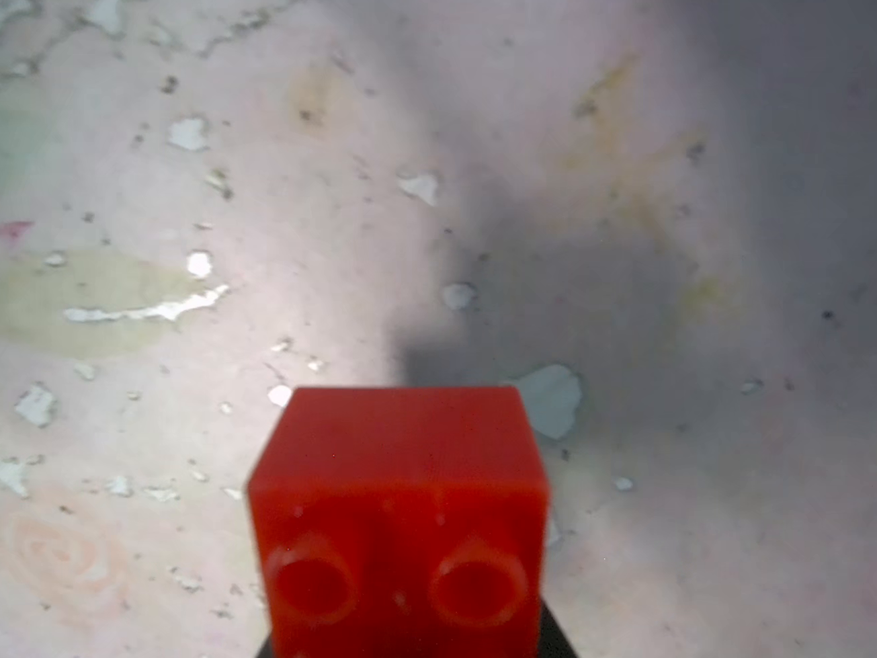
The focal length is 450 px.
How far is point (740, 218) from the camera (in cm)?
9.4
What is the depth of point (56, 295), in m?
0.106
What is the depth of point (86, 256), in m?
0.102
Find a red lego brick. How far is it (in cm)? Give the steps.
Position in the image: (398, 484)
Edge pixels: (257, 544), (542, 544)
Apparent size = 542 − 257 = 285 px
Physical size ≈ 3.6 cm
Depth = focal length × physical size ÷ apparent size = 450 × 3.6 ÷ 285 = 5.7 cm
